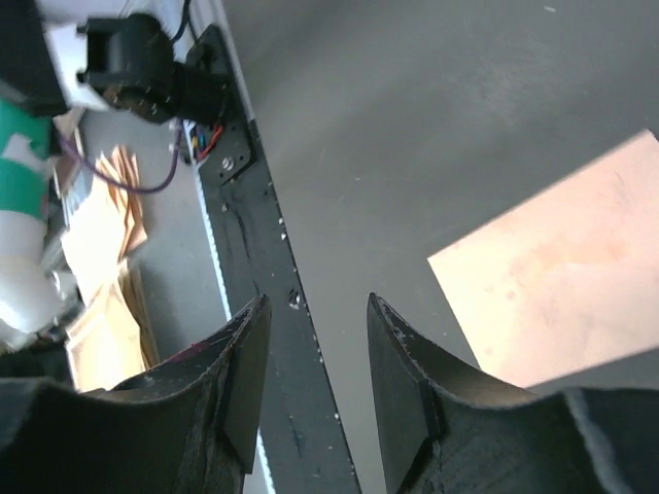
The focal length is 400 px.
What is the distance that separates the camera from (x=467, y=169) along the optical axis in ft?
0.992

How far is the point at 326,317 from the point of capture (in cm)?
39.1

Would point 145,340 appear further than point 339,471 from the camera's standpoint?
Yes

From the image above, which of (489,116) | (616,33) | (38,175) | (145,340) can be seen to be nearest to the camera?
(38,175)

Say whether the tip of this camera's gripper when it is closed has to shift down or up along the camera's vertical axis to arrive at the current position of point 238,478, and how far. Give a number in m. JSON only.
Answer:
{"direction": "down", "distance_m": 0.031}

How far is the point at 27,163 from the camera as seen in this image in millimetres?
127

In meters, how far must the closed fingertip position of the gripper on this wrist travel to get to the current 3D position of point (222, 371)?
0.065

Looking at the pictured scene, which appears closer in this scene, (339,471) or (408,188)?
(408,188)

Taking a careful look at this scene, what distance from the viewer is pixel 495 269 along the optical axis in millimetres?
287

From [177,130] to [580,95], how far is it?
482 millimetres

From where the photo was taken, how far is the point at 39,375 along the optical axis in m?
0.851

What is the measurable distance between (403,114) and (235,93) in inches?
9.00

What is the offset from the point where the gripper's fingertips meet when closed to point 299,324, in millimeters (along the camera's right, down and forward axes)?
(-27, 55, 262)

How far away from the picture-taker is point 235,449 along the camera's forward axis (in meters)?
0.086

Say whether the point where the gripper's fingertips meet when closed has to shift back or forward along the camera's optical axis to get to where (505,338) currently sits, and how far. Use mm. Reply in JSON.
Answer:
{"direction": "forward", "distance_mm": 134}

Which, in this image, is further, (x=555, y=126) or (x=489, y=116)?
(x=489, y=116)

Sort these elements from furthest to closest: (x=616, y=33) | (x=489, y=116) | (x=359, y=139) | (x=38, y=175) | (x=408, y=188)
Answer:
(x=359, y=139), (x=408, y=188), (x=489, y=116), (x=616, y=33), (x=38, y=175)

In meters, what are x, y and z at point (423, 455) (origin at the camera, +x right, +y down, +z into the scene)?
(0.015, 0.032, 0.062)

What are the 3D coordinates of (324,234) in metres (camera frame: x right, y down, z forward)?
(-0.004, -0.016, 0.392)

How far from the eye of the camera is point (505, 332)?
28.3 cm

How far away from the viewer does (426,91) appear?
1.062 ft

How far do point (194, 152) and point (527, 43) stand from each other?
1.326 feet

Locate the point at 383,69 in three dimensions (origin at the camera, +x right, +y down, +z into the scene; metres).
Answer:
(0.047, -0.158, 0.350)

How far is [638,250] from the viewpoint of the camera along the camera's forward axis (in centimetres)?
23.5

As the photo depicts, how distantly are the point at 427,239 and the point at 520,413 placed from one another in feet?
0.956

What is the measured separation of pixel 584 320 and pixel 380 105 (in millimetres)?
229

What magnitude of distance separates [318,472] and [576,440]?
1.366 feet
